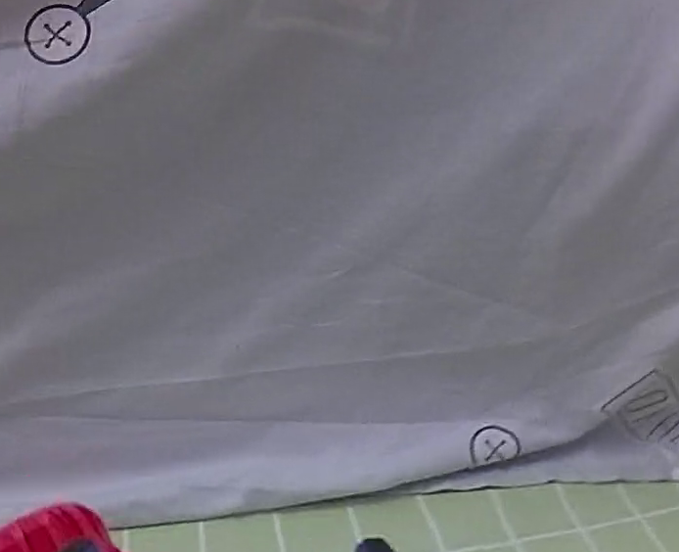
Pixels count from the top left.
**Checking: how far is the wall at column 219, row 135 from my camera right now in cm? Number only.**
31.0

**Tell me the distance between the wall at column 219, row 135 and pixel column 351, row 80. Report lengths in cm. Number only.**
6.2

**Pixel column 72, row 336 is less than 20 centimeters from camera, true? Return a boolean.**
false

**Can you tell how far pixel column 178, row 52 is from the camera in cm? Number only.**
28.8

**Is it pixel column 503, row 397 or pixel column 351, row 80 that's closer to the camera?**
pixel column 351, row 80

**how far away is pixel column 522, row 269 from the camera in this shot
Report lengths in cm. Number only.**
35.5

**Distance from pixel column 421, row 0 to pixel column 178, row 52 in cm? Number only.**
10.6

